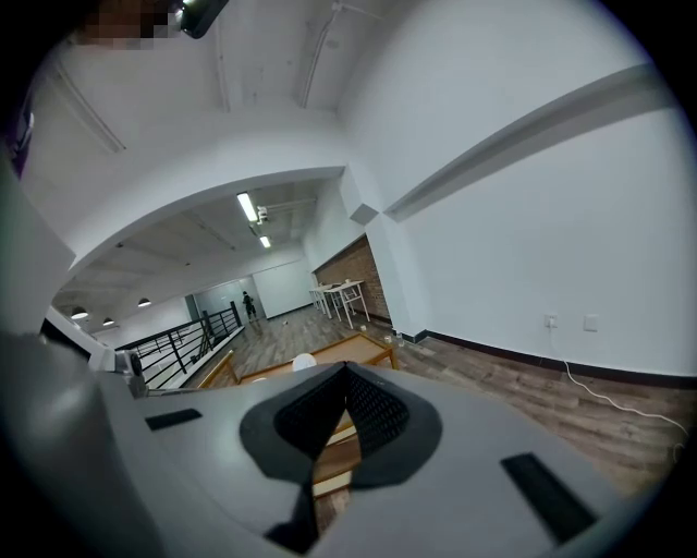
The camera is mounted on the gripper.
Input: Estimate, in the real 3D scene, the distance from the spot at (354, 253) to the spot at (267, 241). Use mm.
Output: 3682 millimeters
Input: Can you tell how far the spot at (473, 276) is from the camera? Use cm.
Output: 107.9 centimeters
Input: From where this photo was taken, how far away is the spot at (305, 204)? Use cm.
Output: 357.5 centimeters
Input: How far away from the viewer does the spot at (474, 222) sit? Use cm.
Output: 94.8 centimeters
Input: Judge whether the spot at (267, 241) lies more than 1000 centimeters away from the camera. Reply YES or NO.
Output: NO
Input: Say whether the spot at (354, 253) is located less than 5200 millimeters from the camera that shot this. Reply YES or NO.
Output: YES
